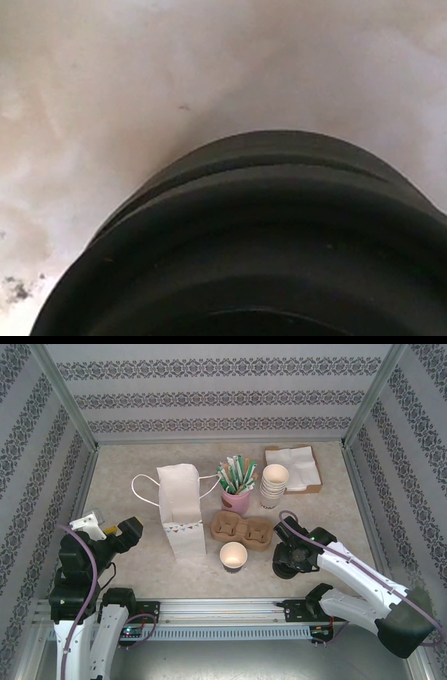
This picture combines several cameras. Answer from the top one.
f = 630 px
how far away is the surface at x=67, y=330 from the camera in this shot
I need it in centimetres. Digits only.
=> 9.8
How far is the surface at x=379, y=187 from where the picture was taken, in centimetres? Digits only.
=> 9.1
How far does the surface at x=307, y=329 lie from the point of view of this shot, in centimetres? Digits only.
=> 7.8
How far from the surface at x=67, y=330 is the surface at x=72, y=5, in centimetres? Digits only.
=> 8.0
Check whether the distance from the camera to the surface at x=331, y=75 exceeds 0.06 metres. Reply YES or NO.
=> YES
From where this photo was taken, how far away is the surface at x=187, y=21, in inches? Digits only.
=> 5.7
